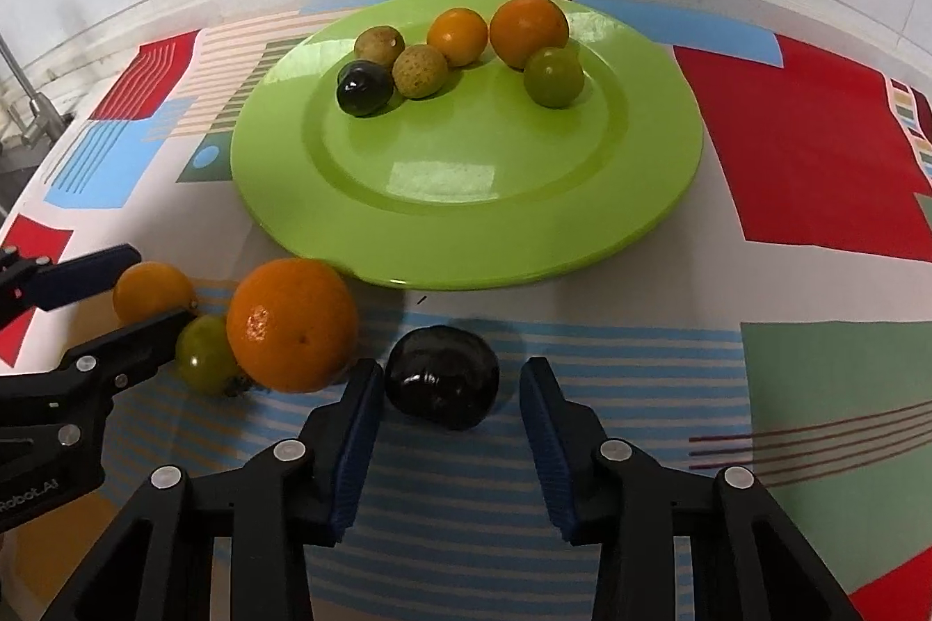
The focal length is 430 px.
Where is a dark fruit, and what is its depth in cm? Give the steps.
Position in the image: (443, 371)
Opposite edges: (389, 357), (496, 392)
Apparent span = √((496 − 389)² + (392 − 357)²) = 113 px
Real span ≈ 3.0 cm
Depth = focal length × real span ÷ apparent span = 430 × 3.0 ÷ 113 = 11.4 cm
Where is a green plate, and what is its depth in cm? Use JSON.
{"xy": [473, 186], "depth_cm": 16.7}
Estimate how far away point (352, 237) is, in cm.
14.5
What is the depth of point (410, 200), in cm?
16.5
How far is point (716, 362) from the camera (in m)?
0.12
